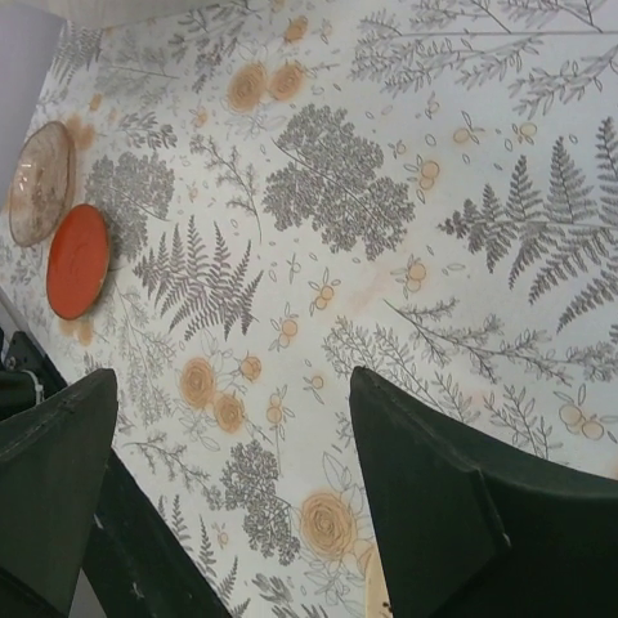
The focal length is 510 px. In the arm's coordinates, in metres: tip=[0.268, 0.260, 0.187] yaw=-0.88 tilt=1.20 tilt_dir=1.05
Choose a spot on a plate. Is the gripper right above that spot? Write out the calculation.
Plate: pixel (77, 258)
Where the gripper would land: (447, 394)
Offset right in the picture: about -0.358 m
Offset up in the picture: about 0.148 m
Picture right, in the arm's axes = (cos(yaw), sin(yaw)) = (cos(-0.88), sin(-0.88)) = (0.637, -0.771)
Picture up, in the arm's axes = (-sin(yaw), cos(yaw)) = (0.771, 0.637)
Move = offset right * picture right + offset up * picture up = -0.358 * (0.637, -0.771) + 0.148 * (0.771, 0.637) = (-0.114, 0.370) m
Goal = tip + move = (0.268, 0.260) + (-0.114, 0.370) = (0.154, 0.630) m
Distance to move = sqrt((-0.114)^2 + 0.370^2) = 0.387 m
Lined up (within 0.02 m)? 0.387 >= 0.02, so no
